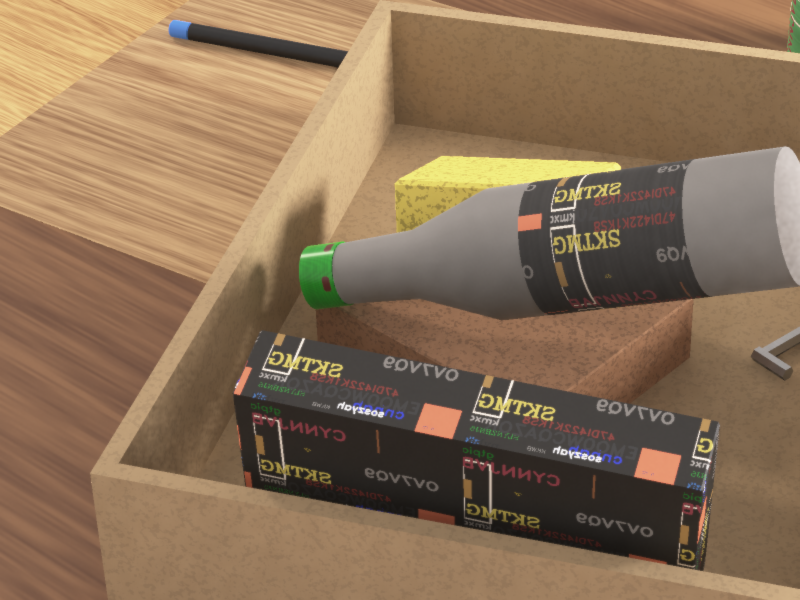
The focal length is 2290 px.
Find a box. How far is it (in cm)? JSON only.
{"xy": [475, 450], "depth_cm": 88.2}
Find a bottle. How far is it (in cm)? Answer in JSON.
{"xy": [584, 242], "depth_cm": 98.4}
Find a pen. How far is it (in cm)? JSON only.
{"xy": [257, 43], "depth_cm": 133.5}
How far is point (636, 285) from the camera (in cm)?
98.4
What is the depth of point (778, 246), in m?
0.951
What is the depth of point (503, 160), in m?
1.129
